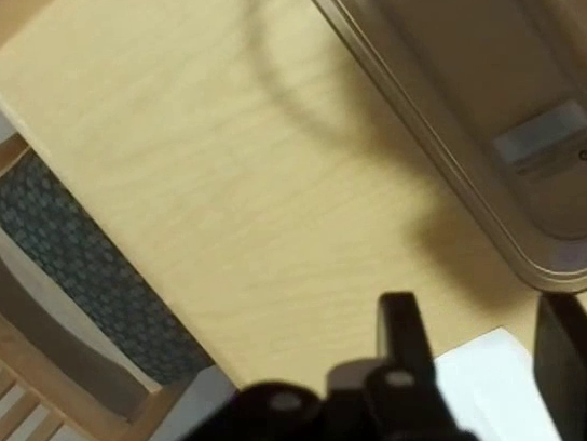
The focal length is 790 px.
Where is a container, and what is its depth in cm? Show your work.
Location: (448, 31)
Edge pixels: (404, 119), (549, 11)
Span in the image = √((549 − 404)² + (119 − 11)²) = 181 px
Real span ≈ 9.7 cm
Depth = focal length × real span ÷ span in the image = 790 × 9.7 ÷ 181 = 42.3 cm
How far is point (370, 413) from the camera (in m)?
0.12
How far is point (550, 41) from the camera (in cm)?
40.7
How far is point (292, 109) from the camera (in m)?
0.48
